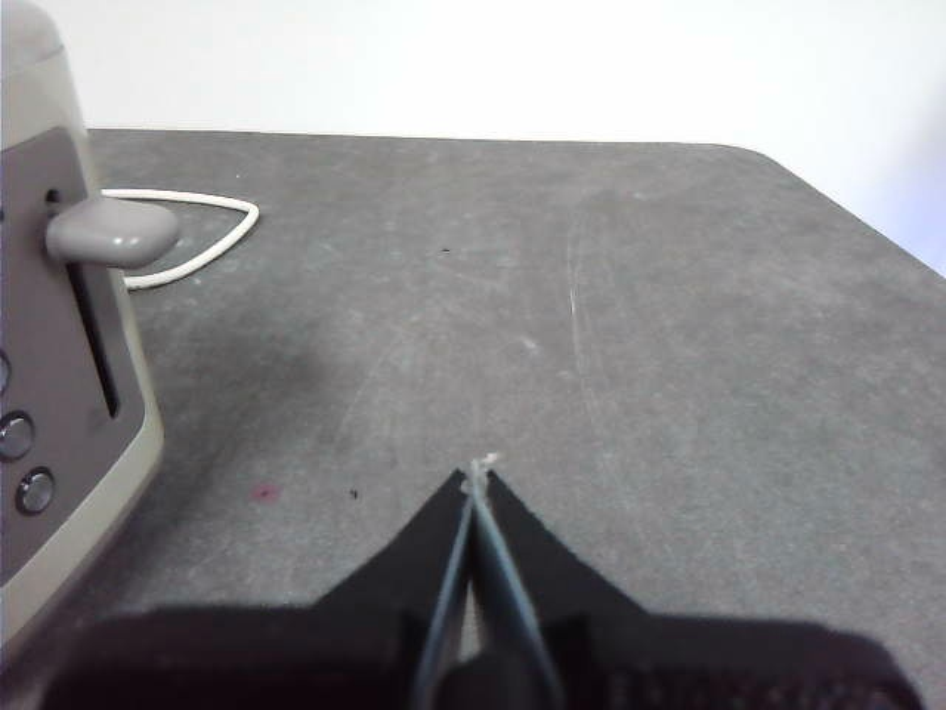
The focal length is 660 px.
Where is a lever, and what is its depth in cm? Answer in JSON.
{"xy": [104, 230], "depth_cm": 18.7}
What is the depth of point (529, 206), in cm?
57.6
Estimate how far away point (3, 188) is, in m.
0.170
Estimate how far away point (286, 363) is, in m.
0.361
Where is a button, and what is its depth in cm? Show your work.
Location: (15, 425)
Edge pixels: (16, 413), (16, 457)
Size in pixels = 457 − 413 = 44 px
Real size ≈ 1.3 cm
Distance from the camera = focal length × real size ÷ size in pixels = 660 × 1.3 ÷ 44 = 19.5 cm
